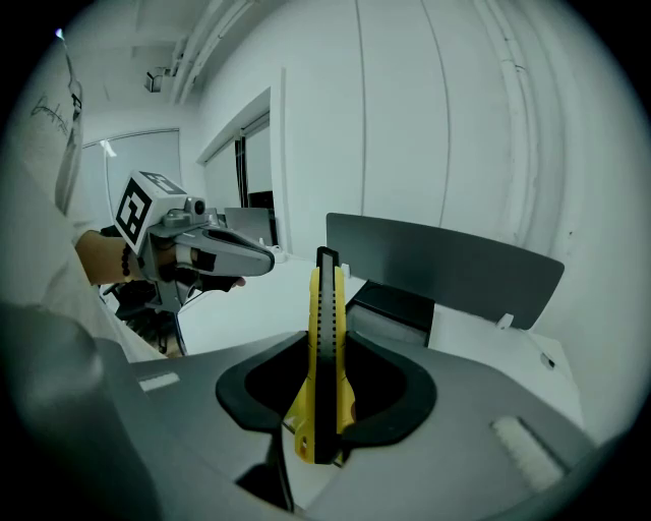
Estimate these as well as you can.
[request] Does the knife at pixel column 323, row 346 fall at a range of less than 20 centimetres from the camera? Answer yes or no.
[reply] Yes
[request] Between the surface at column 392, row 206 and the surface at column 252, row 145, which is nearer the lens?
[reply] surface at column 392, row 206
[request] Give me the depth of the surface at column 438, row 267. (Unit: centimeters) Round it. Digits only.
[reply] 40
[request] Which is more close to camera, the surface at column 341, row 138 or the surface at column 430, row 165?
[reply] surface at column 430, row 165
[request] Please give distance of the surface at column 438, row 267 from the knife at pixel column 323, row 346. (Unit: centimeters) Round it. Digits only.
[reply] 44
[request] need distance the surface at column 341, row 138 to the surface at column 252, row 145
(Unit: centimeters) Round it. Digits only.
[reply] 109
